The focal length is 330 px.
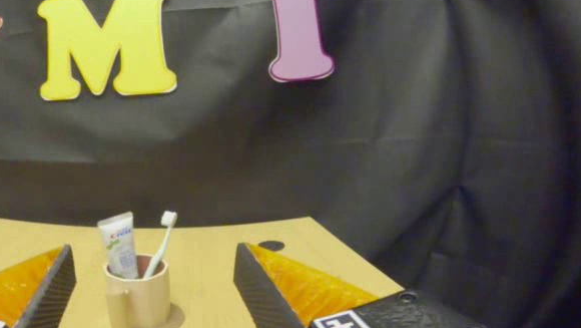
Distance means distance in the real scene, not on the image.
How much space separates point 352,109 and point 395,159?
0.176 metres

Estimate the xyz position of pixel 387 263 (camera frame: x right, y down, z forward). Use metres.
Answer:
(0.289, 0.306, 0.818)

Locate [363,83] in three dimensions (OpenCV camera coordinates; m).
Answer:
(0.181, -0.197, 0.728)

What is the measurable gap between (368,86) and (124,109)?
0.576 meters

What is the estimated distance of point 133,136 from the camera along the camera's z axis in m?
0.655

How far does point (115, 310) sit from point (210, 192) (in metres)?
0.461

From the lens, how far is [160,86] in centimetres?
65.4

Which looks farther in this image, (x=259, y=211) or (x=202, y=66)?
(x=259, y=211)

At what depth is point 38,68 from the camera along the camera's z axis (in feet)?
1.855

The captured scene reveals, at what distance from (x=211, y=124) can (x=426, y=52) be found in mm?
578

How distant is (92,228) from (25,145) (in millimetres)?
293

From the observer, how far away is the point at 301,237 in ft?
2.241

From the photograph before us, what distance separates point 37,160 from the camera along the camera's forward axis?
593 millimetres

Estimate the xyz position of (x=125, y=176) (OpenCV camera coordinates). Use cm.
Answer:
(-37.4, 4.1, 67.0)

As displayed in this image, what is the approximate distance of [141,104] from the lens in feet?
2.145

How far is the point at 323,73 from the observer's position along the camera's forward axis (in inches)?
27.54

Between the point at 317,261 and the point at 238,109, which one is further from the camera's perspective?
the point at 238,109

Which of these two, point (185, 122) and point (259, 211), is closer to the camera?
point (185, 122)

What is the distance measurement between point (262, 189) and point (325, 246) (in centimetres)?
22.4

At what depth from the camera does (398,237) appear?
0.802 metres

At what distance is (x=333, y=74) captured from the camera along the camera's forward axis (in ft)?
2.337
